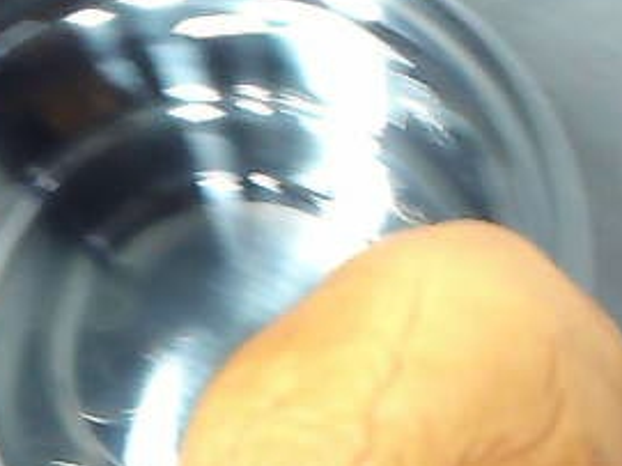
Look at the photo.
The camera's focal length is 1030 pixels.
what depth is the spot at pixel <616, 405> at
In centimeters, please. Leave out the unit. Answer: 9.6
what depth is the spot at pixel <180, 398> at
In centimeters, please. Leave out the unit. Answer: 40.2
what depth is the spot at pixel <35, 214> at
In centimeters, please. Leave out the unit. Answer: 41.4
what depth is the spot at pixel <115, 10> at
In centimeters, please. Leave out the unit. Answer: 36.7
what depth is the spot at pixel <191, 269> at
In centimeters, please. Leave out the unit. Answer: 41.5
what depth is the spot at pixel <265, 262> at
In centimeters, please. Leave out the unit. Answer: 41.7
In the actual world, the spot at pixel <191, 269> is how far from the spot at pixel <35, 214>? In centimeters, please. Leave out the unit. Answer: 6.3
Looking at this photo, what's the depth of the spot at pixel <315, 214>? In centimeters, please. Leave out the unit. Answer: 41.6
